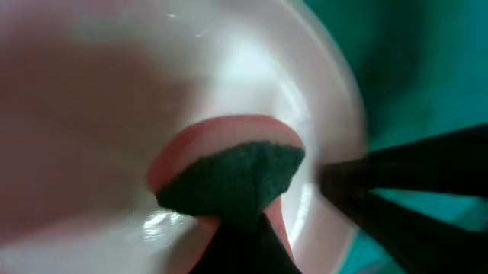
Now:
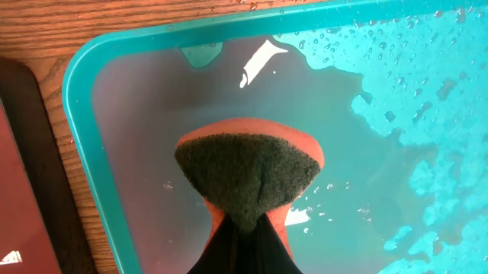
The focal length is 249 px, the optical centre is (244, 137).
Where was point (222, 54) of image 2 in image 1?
out of view
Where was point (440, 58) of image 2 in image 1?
out of view
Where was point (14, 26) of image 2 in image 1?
out of view
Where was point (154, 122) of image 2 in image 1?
out of view
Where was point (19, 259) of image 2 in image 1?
out of view
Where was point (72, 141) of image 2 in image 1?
out of view
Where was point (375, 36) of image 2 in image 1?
out of view
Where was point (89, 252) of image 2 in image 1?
out of view
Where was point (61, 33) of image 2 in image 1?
out of view
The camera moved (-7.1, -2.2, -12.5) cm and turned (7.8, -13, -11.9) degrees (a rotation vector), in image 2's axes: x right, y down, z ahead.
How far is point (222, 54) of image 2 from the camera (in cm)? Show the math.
Match in image 1: out of view, so can't triangulate
Estimated depth: about 18.7 cm
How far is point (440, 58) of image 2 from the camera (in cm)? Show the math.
Match in image 1: out of view, so can't triangulate
Estimated depth: about 19.9 cm
